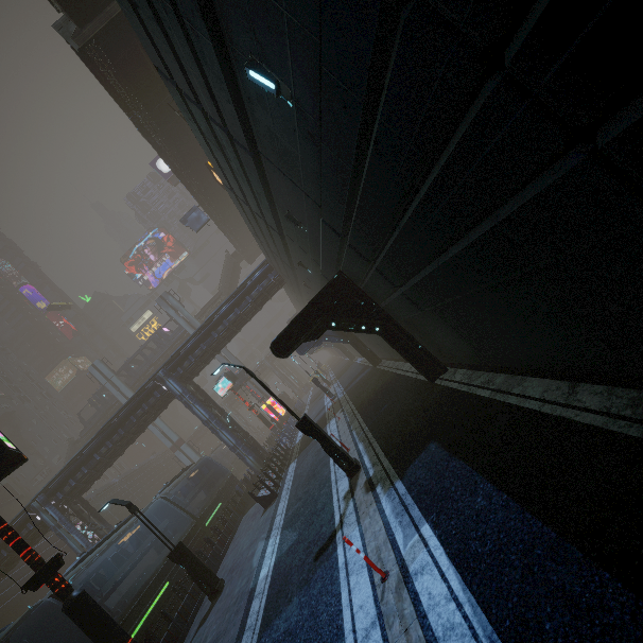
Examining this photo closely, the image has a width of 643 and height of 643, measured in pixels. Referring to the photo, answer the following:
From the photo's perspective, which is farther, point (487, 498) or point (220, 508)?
point (220, 508)

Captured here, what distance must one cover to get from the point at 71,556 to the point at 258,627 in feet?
150

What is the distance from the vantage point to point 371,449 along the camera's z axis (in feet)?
37.6

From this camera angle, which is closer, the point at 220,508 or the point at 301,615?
the point at 301,615

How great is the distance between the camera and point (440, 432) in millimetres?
8291

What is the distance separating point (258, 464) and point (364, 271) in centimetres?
2261

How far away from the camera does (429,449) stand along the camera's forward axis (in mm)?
8122

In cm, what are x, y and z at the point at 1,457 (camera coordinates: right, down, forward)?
(-895, 382, 965)

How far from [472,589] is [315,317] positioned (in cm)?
824

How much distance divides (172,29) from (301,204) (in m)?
4.52

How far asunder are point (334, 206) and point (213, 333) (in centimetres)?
2288

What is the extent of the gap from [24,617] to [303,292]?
40135 millimetres

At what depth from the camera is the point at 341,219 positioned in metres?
7.73

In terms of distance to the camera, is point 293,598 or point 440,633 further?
point 293,598

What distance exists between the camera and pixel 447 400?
943 cm

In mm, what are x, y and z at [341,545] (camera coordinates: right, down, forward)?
(481, 5387, 8073)

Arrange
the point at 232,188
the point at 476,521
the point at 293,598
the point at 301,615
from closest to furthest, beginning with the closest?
the point at 476,521
the point at 301,615
the point at 293,598
the point at 232,188

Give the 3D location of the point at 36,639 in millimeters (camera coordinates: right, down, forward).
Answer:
(-9955, 11124, 11944)

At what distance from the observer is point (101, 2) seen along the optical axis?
17.5 meters

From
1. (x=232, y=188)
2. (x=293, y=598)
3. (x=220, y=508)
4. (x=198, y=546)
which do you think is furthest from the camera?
(x=220, y=508)

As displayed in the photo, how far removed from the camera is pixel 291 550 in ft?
34.5

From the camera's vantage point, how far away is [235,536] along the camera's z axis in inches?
753

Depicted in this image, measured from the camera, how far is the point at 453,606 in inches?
171
